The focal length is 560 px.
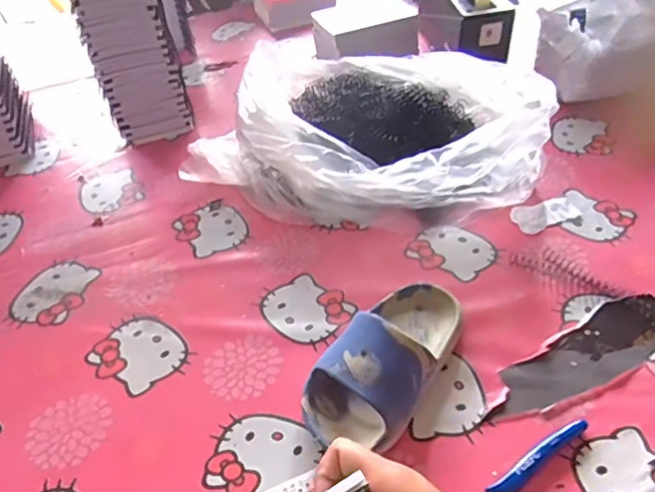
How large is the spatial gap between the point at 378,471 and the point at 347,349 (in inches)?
5.08

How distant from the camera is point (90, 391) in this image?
0.48 m

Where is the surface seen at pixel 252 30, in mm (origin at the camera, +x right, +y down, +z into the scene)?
(-132, -378, 978)

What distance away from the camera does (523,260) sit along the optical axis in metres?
0.55

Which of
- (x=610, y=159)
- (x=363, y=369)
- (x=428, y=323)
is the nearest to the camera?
(x=363, y=369)

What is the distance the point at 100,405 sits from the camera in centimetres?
46.6

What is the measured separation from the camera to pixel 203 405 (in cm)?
46.1

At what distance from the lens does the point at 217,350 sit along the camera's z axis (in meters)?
0.50

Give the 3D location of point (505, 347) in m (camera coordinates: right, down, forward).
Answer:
(0.156, 0.089, 0.488)

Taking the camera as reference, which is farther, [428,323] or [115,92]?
[115,92]

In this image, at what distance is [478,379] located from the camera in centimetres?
46.5

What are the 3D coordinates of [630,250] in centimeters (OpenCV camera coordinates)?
(30.2, 0.5, 55.9)

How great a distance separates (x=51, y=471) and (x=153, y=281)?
7.82 inches

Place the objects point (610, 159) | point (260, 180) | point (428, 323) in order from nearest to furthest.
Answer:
1. point (428, 323)
2. point (260, 180)
3. point (610, 159)

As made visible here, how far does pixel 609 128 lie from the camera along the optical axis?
0.70 metres

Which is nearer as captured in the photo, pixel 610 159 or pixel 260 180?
pixel 260 180

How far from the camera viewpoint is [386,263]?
0.57 m

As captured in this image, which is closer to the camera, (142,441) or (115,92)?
(142,441)

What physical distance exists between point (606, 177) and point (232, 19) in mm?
700

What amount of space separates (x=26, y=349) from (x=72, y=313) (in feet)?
0.17

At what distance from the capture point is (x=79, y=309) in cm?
54.4

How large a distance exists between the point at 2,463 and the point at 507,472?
38.9 centimetres

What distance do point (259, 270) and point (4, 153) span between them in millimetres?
412
